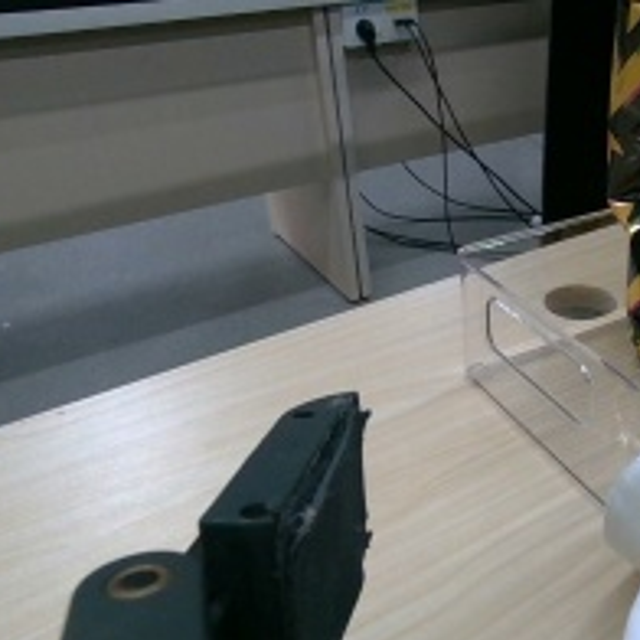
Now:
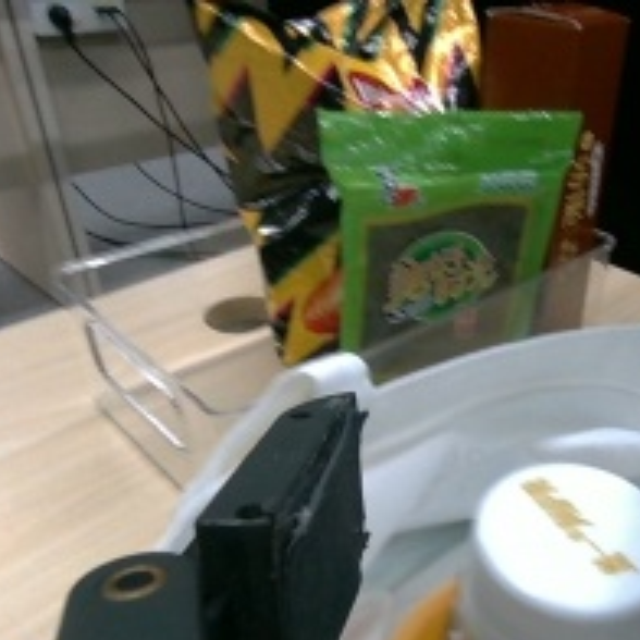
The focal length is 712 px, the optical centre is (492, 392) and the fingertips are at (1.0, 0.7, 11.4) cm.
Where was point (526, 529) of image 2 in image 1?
out of view
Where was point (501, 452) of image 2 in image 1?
out of view
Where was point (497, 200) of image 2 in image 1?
out of view
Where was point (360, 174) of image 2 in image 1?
out of view
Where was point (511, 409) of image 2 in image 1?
out of view
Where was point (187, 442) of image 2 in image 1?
[584, 415]
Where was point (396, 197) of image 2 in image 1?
out of view
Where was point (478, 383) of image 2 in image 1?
out of view
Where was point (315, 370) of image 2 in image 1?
out of view
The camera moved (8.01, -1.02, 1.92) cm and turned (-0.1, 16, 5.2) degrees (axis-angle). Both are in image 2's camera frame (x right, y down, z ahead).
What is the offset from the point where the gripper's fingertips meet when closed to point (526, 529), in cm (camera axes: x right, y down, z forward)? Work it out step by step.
In image 1: out of view, so can't triangulate
Depth ≈ 12.0 cm
Right of the camera = (x − centre x) × depth / focal length = (526 − 492) × 12.0 / 712 = 0.6 cm
Down from the camera = (y − centre y) × depth / focal length = (529 − 392) × 12.0 / 712 = 2.3 cm
Offset = (right, down, depth) − fingertips = (0.6, 2.3, 12.0) − (1.0, 0.7, 11.4) = (-0.4, 1.6, 0.6) cm
Would closing now pinch that exact spot? maybe
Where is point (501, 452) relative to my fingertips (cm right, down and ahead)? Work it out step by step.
In image 1: out of view, so can't triangulate
Depth ≈ 28.1 cm
Right of the camera = (x − centre x) × depth / focal length = (501 − 492) × 28.1 / 712 = 0.4 cm
Down from the camera = (y − centre y) × depth / focal length = (452 − 392) × 28.1 / 712 = 2.4 cm
Offset = (right, down, depth) − fingertips = (0.4, 2.4, 28.1) − (1.0, 0.7, 11.4) = (-0.6, 1.7, 16.7) cm
Would closing now pinch that exact spot? no
